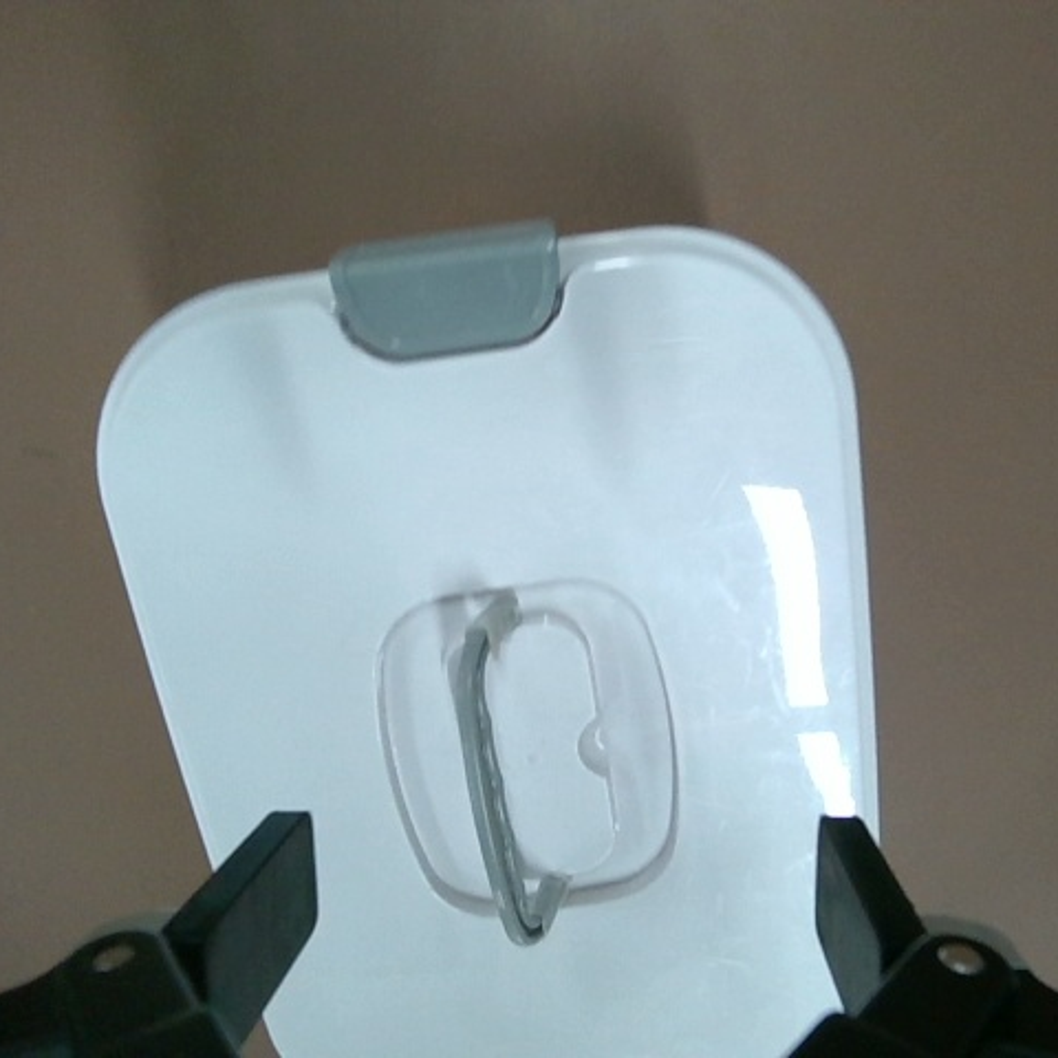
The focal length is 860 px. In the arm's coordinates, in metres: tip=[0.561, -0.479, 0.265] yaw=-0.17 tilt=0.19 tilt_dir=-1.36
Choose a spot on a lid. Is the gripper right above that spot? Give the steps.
Lid: at (512, 605)
Spot straight below the gripper: (561, 630)
Gap right in the image ~ -0.016 m
Gap up in the image ~ 0.009 m
Image right, in the arm's axes = (cos(yaw), sin(yaw)) = (cos(-0.17), sin(-0.17)) = (0.986, -0.169)
Image up, in the arm's axes = (-sin(yaw), cos(yaw)) = (0.169, 0.986)
Move = gap right * image right + gap up * image up = -0.016 * (0.986, -0.169) + 0.009 * (0.169, 0.986) = (-0.014, 0.012) m
Target = tip + move = (0.561, -0.479) + (-0.014, 0.012) = (0.547, -0.467) m
Length of the move = sqrt((-0.014)**2 + 0.012**2) = 0.018 m
Lined up (within 0.02 m)? 0.018 < 0.02, so yes
